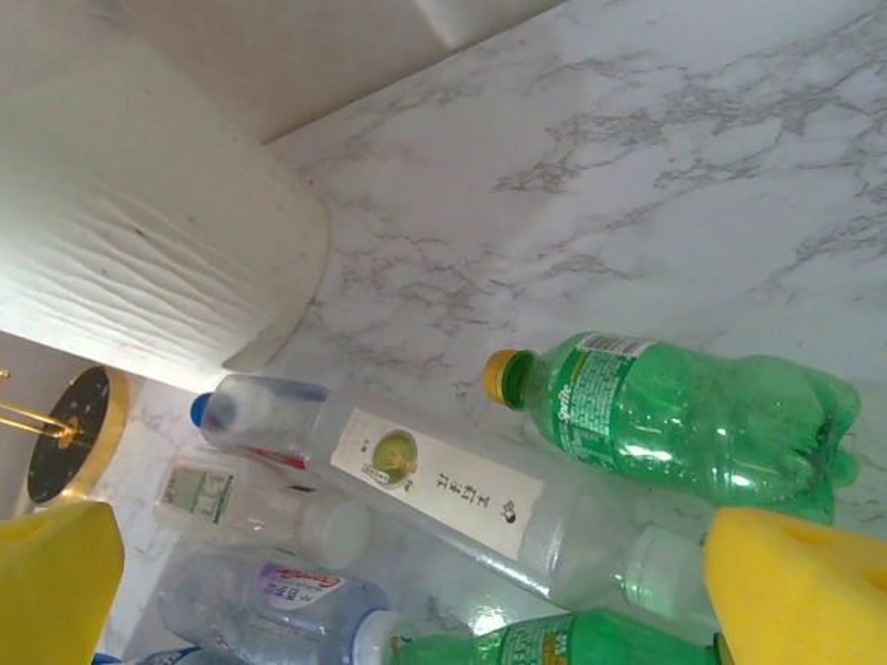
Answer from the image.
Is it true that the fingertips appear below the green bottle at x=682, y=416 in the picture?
yes

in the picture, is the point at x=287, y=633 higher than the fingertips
no

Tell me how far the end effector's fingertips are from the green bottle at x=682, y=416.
163 mm

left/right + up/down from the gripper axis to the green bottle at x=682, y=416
100 mm to the right, then 57 mm down

